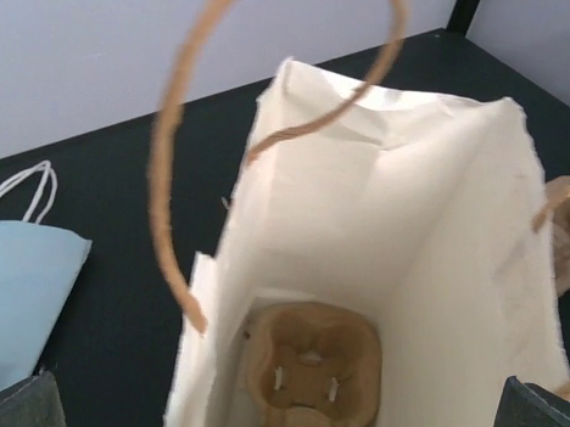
**Question:** Guess how far point (x=458, y=185) is from the lens.
**Answer:** It's about 272mm away.

**Question:** In the actual world, point (x=459, y=55) is how far from point (x=401, y=249)?
**Answer:** About 593mm, straight-line.

**Question:** Let me know the depth of point (x=39, y=297).
**Answer:** Its depth is about 417mm.

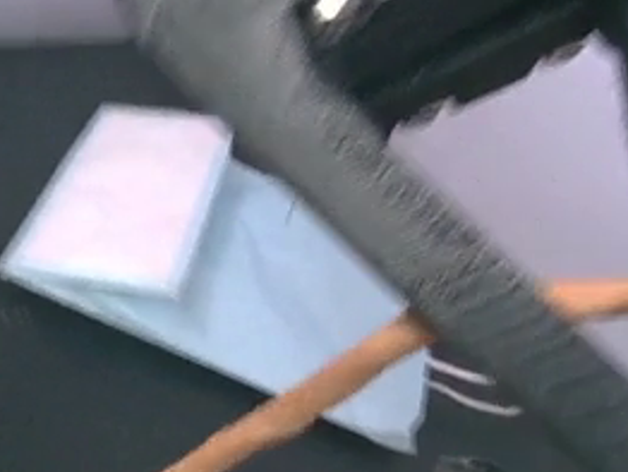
**Question:** Guess how far point (x=607, y=61) is from the lens.
**Answer:** It's about 682mm away.

**Question:** In the actual world, point (x=176, y=324) is how far from point (x=423, y=99)?
**Answer:** About 446mm, straight-line.

**Question:** Let me know the depth of point (x=468, y=303).
**Answer:** Its depth is about 100mm.

